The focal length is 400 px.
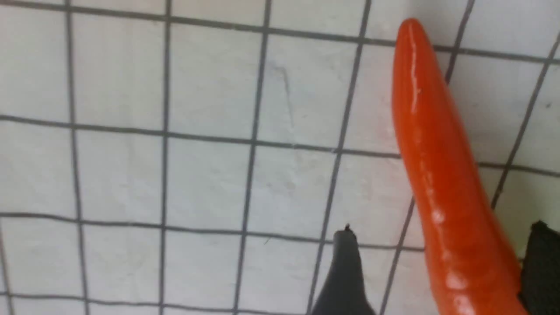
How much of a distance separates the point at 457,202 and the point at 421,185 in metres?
0.017

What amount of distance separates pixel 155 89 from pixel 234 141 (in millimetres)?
42

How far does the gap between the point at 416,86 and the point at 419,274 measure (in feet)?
0.351

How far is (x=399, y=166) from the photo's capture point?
0.643 feet

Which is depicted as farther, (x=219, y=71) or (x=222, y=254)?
(x=222, y=254)

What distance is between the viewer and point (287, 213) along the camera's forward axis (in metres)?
0.200

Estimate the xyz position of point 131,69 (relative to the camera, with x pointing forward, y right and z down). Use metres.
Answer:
(0.173, -0.068, -0.041)

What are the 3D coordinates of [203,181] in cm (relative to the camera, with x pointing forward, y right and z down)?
(19.2, -4.1, 0.8)

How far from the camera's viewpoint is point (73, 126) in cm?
18.2

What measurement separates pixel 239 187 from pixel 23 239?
4.51 inches

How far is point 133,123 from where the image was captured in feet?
0.595

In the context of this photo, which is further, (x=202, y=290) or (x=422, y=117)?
(x=202, y=290)

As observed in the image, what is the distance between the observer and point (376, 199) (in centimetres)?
20.0

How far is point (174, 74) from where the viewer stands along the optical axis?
0.174 m

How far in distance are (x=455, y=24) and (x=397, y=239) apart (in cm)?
10.8

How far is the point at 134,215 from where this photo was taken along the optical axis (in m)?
0.200

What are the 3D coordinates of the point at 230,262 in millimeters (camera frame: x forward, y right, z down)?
(209, -31, 51)

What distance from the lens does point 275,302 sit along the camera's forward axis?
218 millimetres

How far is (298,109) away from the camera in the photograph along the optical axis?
18.1 cm

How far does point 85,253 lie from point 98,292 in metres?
0.026

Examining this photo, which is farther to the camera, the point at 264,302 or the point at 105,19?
the point at 264,302
